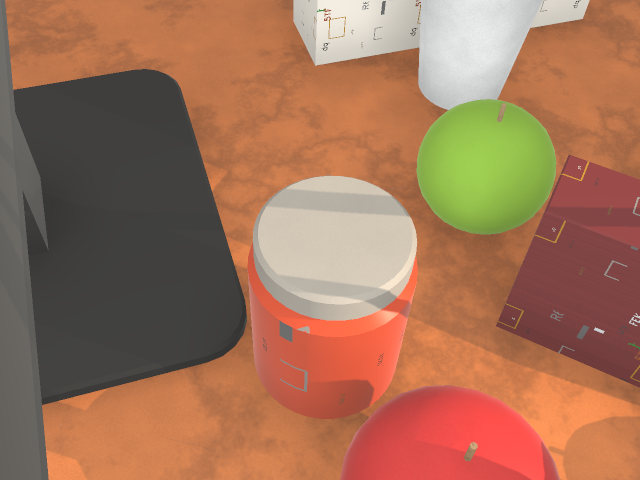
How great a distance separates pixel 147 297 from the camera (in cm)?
36.1

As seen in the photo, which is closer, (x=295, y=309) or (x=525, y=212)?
(x=295, y=309)

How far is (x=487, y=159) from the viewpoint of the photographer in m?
0.357

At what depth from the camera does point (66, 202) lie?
39.8 cm

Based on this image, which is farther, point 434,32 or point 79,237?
point 434,32

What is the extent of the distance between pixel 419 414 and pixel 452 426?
0.042 ft

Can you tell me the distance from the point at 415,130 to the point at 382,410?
0.229 meters

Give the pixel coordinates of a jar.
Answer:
[330,293]

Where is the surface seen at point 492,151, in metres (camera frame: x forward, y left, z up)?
(0.358, -0.085, 0.044)

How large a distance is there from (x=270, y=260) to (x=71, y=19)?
0.338 m

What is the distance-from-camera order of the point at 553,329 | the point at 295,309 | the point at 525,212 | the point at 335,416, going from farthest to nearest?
the point at 525,212 → the point at 553,329 → the point at 335,416 → the point at 295,309

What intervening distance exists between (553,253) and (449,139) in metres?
0.086

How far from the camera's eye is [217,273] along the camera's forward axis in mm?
372

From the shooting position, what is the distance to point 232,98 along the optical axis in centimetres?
47.1

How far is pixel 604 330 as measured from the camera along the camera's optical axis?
33.3cm

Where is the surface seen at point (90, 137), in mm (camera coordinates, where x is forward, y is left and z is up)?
(430, 136, 61)

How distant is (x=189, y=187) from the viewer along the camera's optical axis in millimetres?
408

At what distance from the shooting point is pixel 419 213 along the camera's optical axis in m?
0.415
